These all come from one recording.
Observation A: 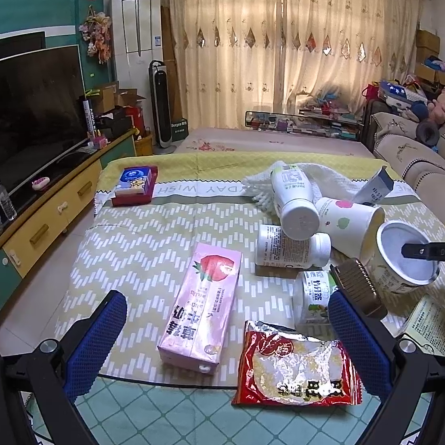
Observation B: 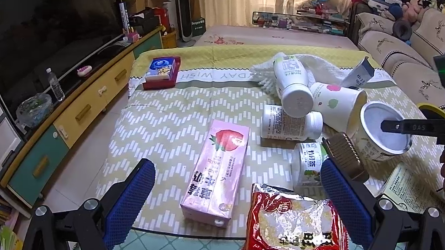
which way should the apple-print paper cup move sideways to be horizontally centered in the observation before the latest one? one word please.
Left

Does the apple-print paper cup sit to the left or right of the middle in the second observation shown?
Right

